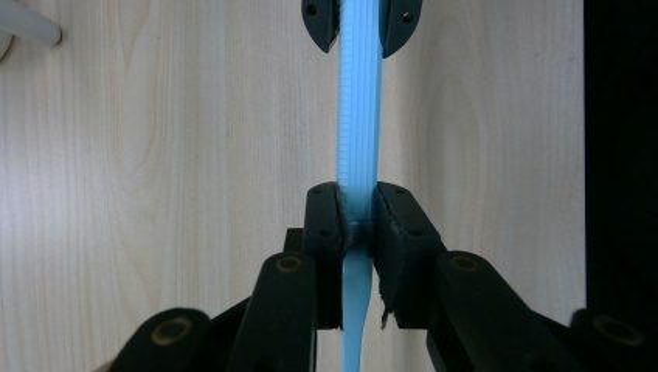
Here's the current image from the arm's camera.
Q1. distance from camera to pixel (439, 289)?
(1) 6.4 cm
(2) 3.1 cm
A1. (1)

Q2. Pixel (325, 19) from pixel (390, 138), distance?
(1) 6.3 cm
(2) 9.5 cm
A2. (2)

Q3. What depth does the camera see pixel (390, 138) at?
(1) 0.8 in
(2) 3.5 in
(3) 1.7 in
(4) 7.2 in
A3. (4)

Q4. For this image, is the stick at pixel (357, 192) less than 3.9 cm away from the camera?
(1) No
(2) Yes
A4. (1)

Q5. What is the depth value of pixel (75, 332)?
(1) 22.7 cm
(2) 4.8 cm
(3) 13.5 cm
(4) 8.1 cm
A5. (1)

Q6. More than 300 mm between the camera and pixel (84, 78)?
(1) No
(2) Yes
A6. (1)

